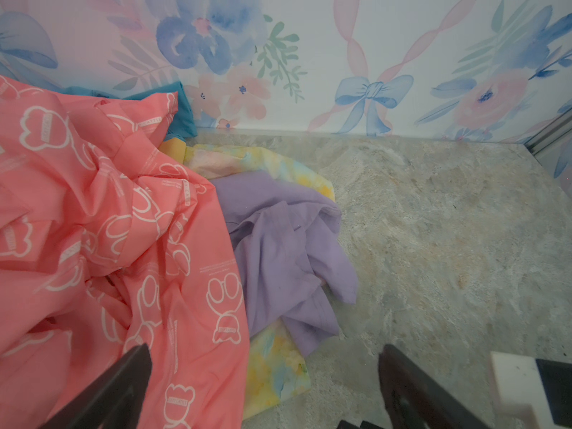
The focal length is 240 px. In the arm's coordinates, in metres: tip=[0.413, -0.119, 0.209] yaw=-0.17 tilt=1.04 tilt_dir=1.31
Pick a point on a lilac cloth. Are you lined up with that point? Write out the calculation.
Lilac cloth: pixel (282, 219)
Going straight down, the gripper lands at: (235, 375)
Gap right in the image ≈ 0.046 m
Gap up in the image ≈ 0.151 m
Image right, in the arm's axes = (cos(yaw), sin(yaw)) = (cos(-0.17), sin(-0.17)) = (0.986, -0.169)
Image up, in the arm's axes = (-sin(yaw), cos(yaw)) = (0.169, 0.986)
Move = gap right * image right + gap up * image up = 0.046 * (0.986, -0.169) + 0.151 * (0.169, 0.986) = (0.071, 0.141) m
Goal = tip + move = (0.413, -0.119) + (0.071, 0.141) = (0.484, 0.022) m
Distance to move = sqrt(0.071^2 + 0.141^2) = 0.158 m
Lined up (within 0.02 m)? 0.158 >= 0.02, so no
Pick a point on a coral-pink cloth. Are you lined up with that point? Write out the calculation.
Coral-pink cloth: pixel (60, 204)
Going straight down, the gripper lands at: (235, 375)
Gap right in the image ≈ -0.130 m
Gap up in the image ≈ 0.090 m
Image right, in the arm's axes = (cos(yaw), sin(yaw)) = (cos(-0.17), sin(-0.17)) = (0.986, -0.169)
Image up, in the arm's axes = (-sin(yaw), cos(yaw)) = (0.169, 0.986)
Move = gap right * image right + gap up * image up = -0.130 * (0.986, -0.169) + 0.090 * (0.169, 0.986) = (-0.113, 0.111) m
Goal = tip + move = (0.413, -0.119) + (-0.113, 0.111) = (0.300, -0.008) m
Distance to move = sqrt((-0.113)^2 + 0.111^2) = 0.158 m
Lined up (within 0.02 m)? 0.158 >= 0.02, so no
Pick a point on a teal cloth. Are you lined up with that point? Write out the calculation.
Teal cloth: pixel (182, 128)
Going straight down, the gripper lands at: (235, 375)
Gap right in the image ≈ -0.106 m
Gap up in the image ≈ 0.329 m
Image right, in the arm's axes = (cos(yaw), sin(yaw)) = (cos(-0.17), sin(-0.17)) = (0.986, -0.169)
Image up, in the arm's axes = (-sin(yaw), cos(yaw)) = (0.169, 0.986)
Move = gap right * image right + gap up * image up = -0.106 * (0.986, -0.169) + 0.329 * (0.169, 0.986) = (-0.049, 0.342) m
Goal = tip + move = (0.413, -0.119) + (-0.049, 0.342) = (0.364, 0.223) m
Distance to move = sqrt((-0.049)^2 + 0.342^2) = 0.345 m
Lined up (within 0.02 m)? 0.345 >= 0.02, so no
